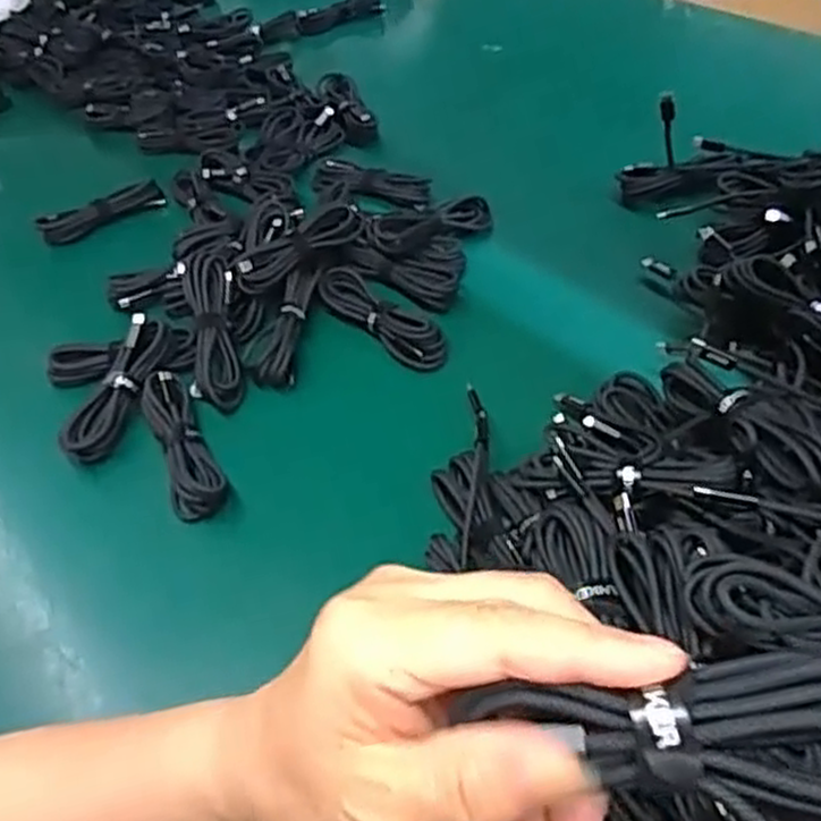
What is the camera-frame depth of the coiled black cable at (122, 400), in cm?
57.0
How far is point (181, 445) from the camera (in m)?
0.528
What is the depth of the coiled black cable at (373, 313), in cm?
61.6
